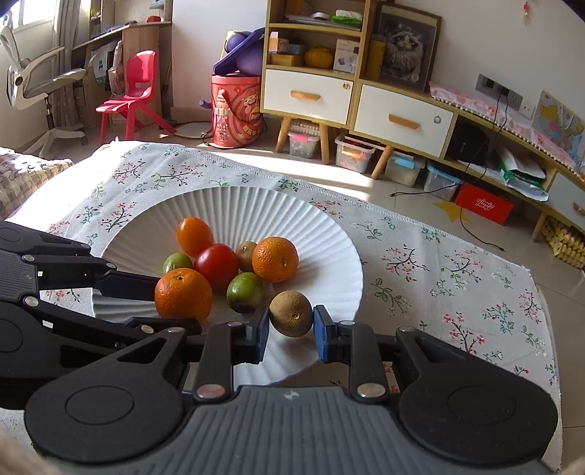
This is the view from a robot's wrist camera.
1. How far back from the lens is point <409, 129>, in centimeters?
89.2 cm
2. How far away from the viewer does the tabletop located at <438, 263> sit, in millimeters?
287 mm
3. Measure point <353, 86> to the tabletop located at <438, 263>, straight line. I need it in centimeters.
85.5 cm
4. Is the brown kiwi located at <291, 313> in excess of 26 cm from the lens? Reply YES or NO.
NO
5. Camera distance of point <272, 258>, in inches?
8.0 in
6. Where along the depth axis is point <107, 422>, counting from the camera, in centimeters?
3.8 cm
